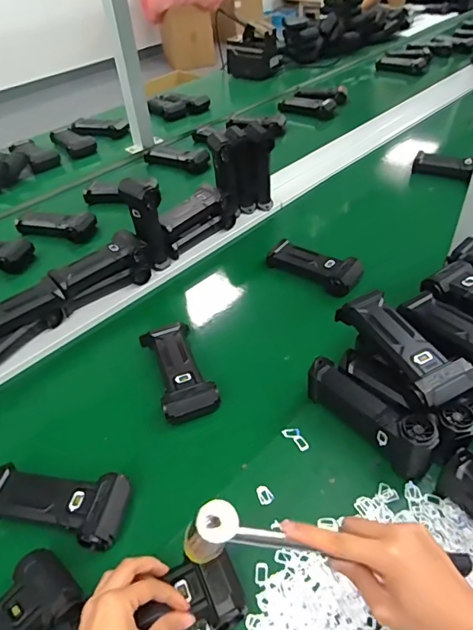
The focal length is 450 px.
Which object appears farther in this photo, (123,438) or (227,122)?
(227,122)

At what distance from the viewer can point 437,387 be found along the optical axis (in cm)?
45.4

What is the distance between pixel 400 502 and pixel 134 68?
3.479ft

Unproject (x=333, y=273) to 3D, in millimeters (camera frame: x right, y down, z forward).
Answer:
(154, -66, 717)

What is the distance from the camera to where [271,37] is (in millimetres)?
1484

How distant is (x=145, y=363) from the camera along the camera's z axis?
0.792 meters

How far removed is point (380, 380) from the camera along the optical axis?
52.9cm

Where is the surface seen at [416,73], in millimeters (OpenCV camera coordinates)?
(612, -823, 1540)

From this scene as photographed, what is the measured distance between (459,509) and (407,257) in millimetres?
1854

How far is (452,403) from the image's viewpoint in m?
0.472

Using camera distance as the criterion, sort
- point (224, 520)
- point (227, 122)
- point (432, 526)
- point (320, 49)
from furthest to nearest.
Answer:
point (320, 49), point (227, 122), point (432, 526), point (224, 520)

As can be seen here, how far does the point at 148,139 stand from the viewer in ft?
3.809

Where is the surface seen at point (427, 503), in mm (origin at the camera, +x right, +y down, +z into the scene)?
(197, 194, 466)

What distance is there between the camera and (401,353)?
48.9cm

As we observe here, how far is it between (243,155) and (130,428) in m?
0.537

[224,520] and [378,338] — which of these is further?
[378,338]

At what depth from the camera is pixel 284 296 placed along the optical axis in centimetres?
77.7

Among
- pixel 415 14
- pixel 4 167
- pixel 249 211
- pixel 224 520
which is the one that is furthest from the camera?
pixel 415 14

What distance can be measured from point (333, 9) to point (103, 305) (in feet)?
4.747

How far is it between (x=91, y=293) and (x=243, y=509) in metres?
0.432

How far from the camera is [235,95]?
1.605 metres

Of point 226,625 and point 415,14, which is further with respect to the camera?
point 415,14

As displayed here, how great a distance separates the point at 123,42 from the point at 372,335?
0.914 meters
